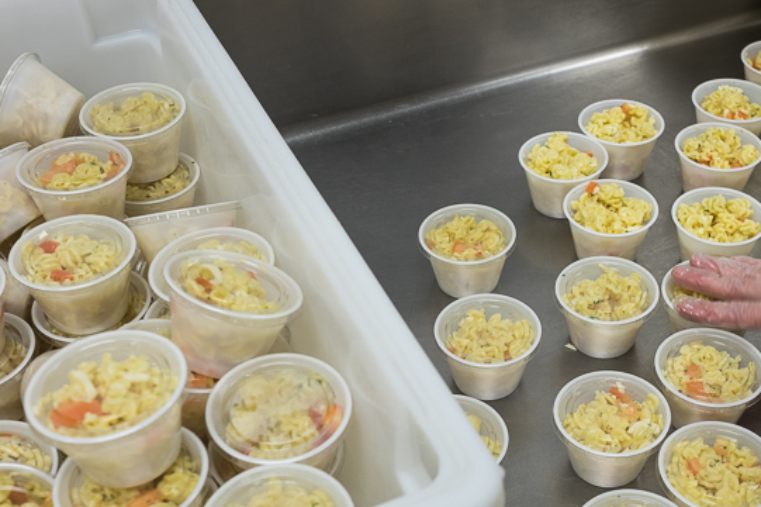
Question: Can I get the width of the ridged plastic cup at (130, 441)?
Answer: 2.9 inches

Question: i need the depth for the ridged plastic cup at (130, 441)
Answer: 22.5 inches

